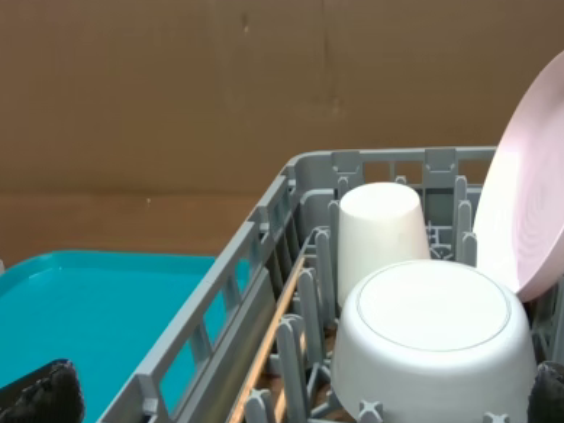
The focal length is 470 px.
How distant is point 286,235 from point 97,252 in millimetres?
231

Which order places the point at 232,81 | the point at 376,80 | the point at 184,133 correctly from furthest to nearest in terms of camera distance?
the point at 184,133 → the point at 232,81 → the point at 376,80

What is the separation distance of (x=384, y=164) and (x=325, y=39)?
0.18 metres

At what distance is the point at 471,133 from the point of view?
1.855ft

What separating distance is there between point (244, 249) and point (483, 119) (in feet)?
1.21

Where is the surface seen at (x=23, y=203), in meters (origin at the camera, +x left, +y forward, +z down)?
(0.424, 0.791, -0.013)

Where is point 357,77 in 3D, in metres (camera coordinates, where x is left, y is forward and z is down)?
(-0.093, 0.576, -0.165)

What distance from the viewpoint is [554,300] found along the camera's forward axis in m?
0.28

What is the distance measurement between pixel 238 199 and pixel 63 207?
285 mm

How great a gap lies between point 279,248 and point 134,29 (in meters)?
0.40

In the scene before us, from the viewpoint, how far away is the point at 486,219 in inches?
15.33

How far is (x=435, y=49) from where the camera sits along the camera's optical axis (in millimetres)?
536

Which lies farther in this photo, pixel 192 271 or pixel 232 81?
pixel 232 81

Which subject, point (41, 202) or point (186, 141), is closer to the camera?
point (186, 141)

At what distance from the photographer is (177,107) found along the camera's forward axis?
0.67 m

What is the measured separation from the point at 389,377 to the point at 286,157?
1.504ft

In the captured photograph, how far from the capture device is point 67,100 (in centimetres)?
72.4

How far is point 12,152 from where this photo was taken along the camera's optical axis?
2.661ft

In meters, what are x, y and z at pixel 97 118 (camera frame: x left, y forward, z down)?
(0.276, 0.720, -0.141)

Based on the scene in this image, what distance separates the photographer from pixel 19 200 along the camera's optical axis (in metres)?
0.80

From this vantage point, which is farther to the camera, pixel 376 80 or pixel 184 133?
pixel 184 133

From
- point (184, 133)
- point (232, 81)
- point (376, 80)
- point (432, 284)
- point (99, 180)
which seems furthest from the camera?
point (99, 180)

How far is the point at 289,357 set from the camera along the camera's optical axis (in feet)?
0.87
